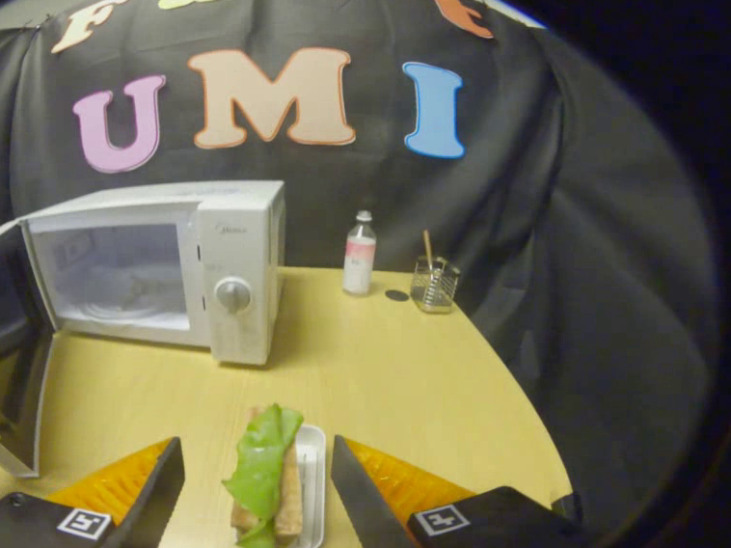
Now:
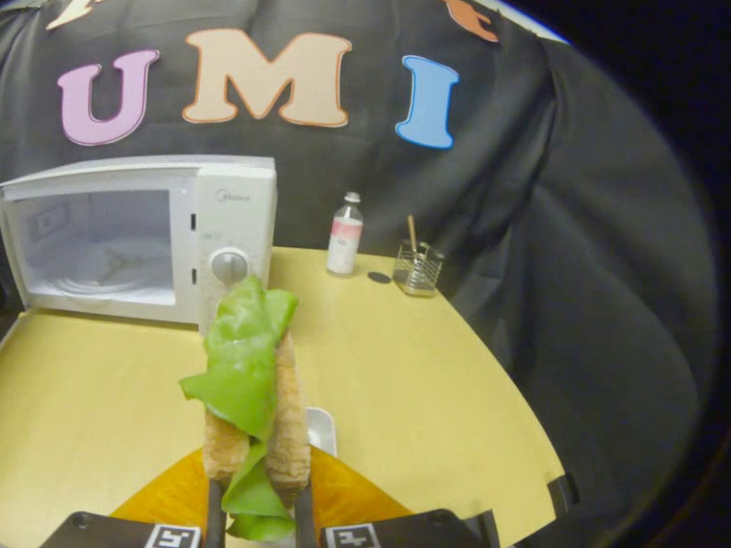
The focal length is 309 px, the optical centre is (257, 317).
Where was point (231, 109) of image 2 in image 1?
[241, 133]
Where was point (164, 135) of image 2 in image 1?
[180, 161]
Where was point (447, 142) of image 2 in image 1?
[459, 150]
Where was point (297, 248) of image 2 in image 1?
[313, 268]
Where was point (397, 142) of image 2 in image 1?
[408, 155]
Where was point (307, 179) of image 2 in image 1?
[321, 198]
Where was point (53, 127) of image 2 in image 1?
[75, 155]
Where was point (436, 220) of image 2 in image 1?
[454, 232]
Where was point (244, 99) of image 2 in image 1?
[252, 122]
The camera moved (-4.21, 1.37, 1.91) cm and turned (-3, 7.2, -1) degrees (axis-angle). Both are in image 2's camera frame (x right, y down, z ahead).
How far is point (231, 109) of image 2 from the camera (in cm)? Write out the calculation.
Match in image 1: (241, 133)
Lens distortion: too large to triangulate
Depth: about 53.2 cm
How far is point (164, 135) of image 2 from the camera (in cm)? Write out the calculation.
Match in image 1: (180, 161)
Lens distortion: too large to triangulate
Depth: about 57.1 cm
